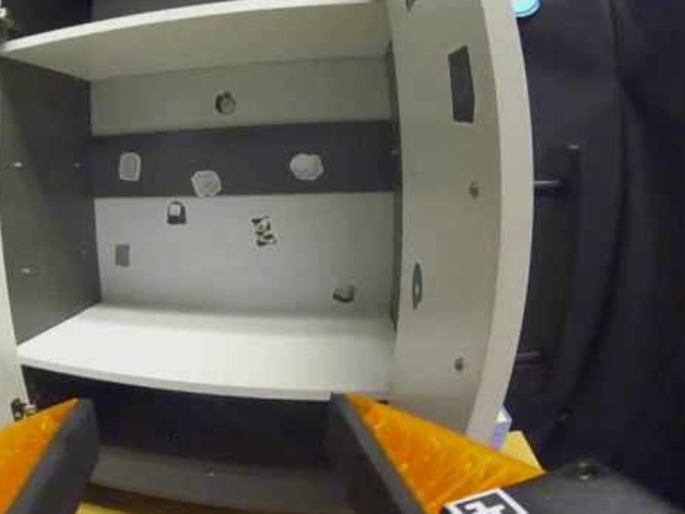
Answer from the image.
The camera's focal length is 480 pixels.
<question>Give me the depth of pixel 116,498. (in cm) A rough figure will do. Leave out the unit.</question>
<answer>65</answer>
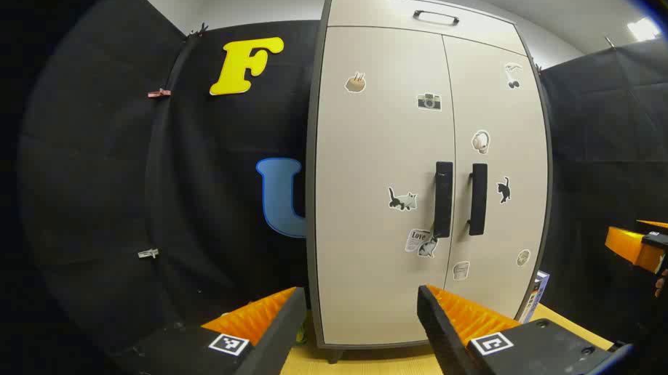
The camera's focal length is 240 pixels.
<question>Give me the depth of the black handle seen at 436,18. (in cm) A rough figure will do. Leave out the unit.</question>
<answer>37</answer>
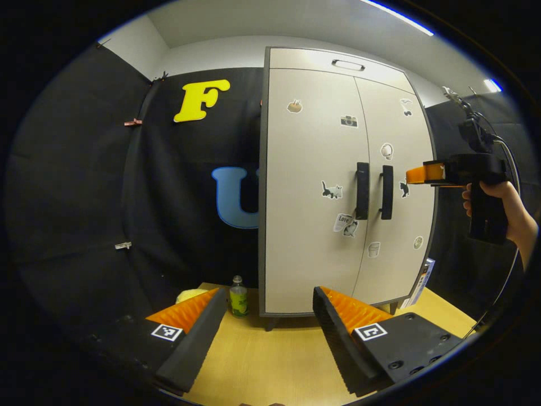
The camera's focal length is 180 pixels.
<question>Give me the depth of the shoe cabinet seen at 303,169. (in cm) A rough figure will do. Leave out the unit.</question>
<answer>40</answer>
